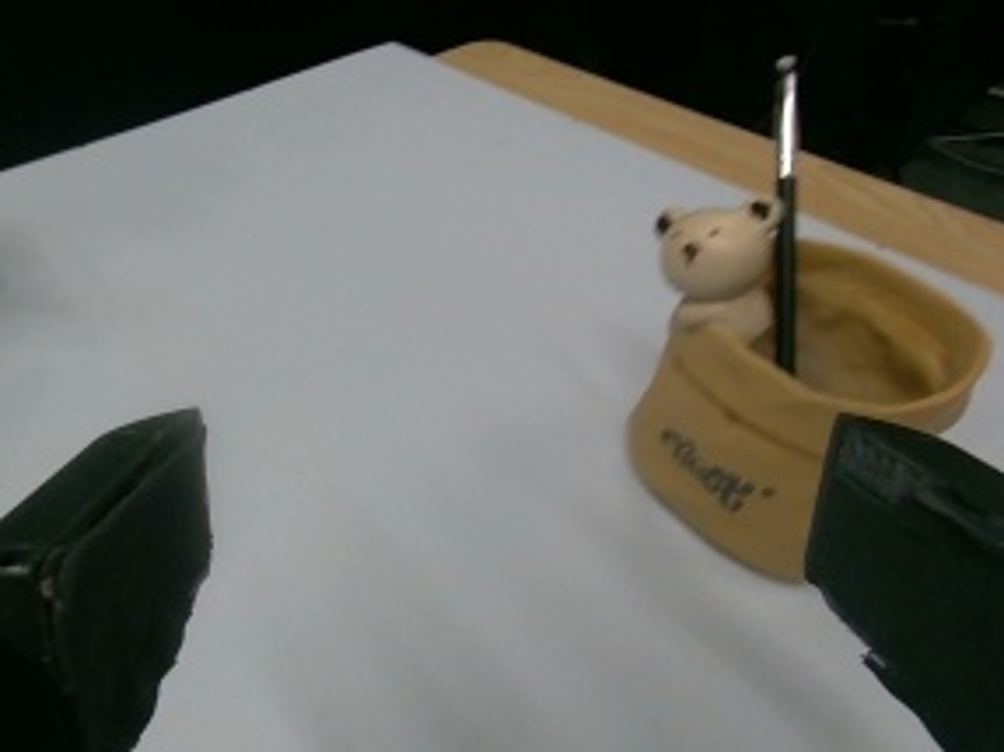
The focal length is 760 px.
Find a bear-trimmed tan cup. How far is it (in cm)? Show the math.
Position in the image: (729, 417)
Edges: (681, 515), (909, 278)
Apparent size = sqrt((909 - 681)**2 + (515 - 278)**2) = 329 px
Real size ~ 9.5 cm
Depth = focal length * real size / apparent size = 760 * 9.5 / 329 = 21.9 cm
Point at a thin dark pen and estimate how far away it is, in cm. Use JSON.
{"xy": [785, 110], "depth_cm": 23.0}
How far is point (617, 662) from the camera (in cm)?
22.1
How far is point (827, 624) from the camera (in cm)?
22.4
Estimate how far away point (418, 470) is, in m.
0.278
